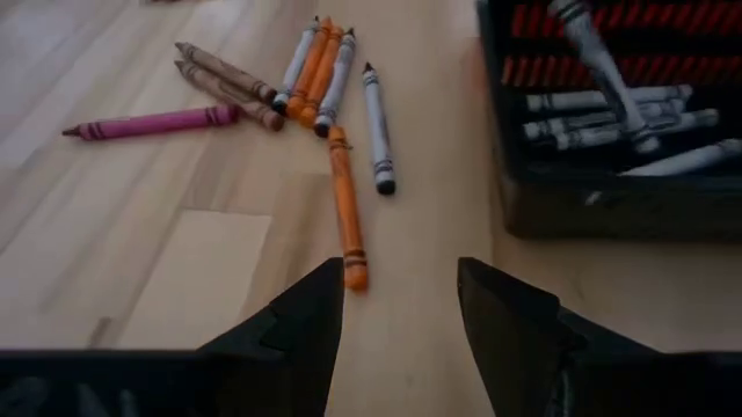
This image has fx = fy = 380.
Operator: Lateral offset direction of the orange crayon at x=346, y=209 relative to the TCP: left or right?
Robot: For the orange crayon at x=346, y=209, it's left.
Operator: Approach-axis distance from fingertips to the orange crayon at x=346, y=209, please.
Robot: Estimated 2.0 in.
